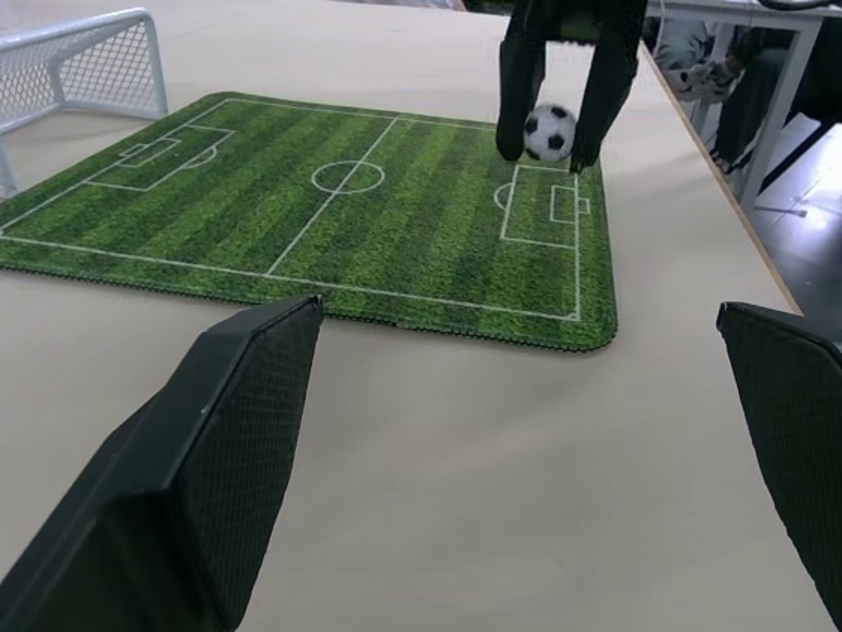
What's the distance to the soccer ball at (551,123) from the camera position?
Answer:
Roughly 25.2 centimeters.
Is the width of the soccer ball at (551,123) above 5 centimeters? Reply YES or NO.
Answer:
NO
